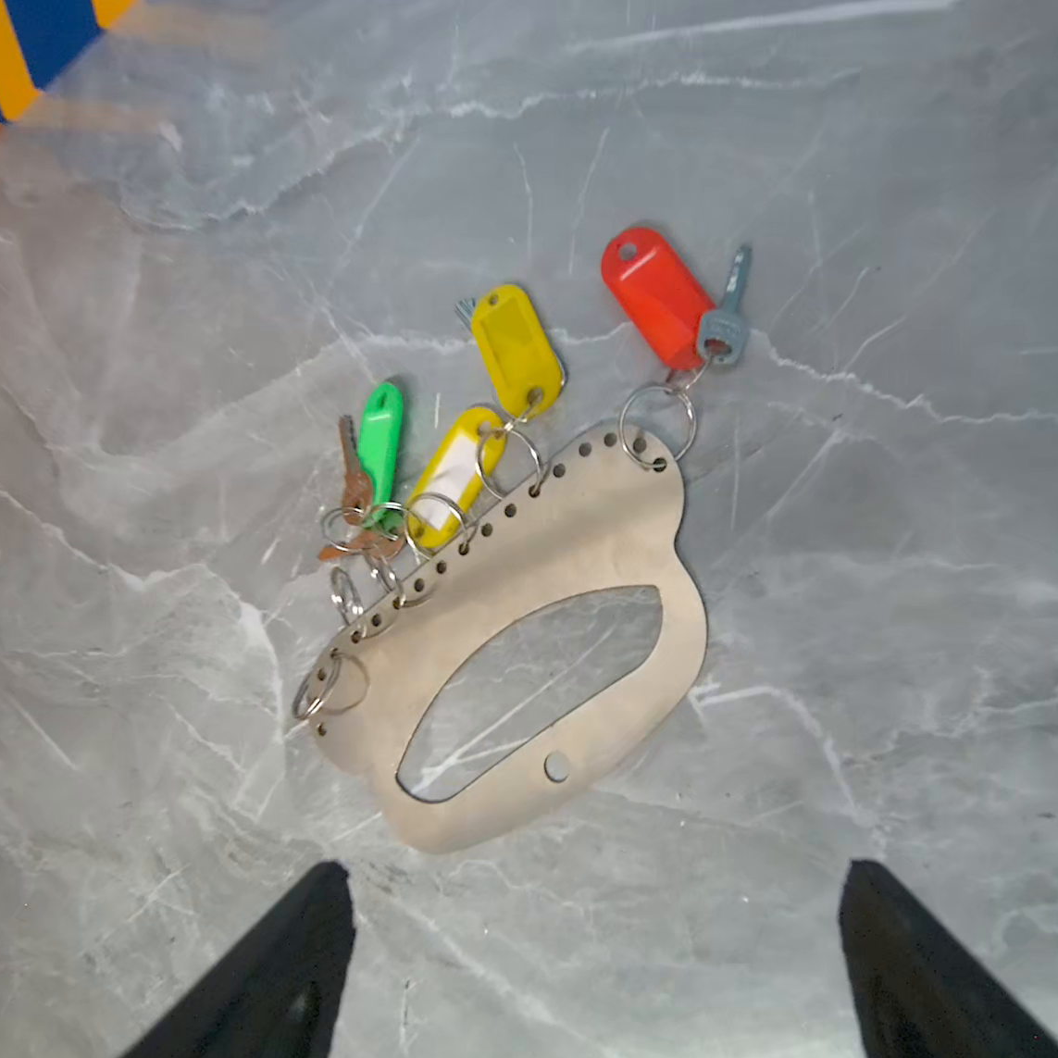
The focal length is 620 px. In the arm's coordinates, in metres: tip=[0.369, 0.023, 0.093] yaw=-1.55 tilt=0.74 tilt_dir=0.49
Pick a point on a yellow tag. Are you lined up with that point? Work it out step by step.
Yellow tag: at (516, 349)
Spot straight below the gripper: (701, 786)
Gap right in the picture ≈ -0.057 m
Gap up in the picture ≈ 0.126 m
Picture right, in the arm's axes = (cos(yaw), sin(yaw)) = (cos(-1.55), sin(-1.55)) = (0.021, -1.000)
Picture up, in the arm's axes = (-sin(yaw), cos(yaw)) = (1.000, 0.021)
Move = gap right × picture right + gap up × picture up = -0.057 × (0.021, -1.000) + 0.126 × (1.000, 0.021) = (0.125, 0.060) m
New position = tip + move = (0.369, 0.023) + (0.125, 0.060) = (0.494, 0.083) m
Distance to move = √(0.125² + 0.060²) = 0.139 m
Lined up (within 0.02 m)? 0.139 ≥ 0.02, so no
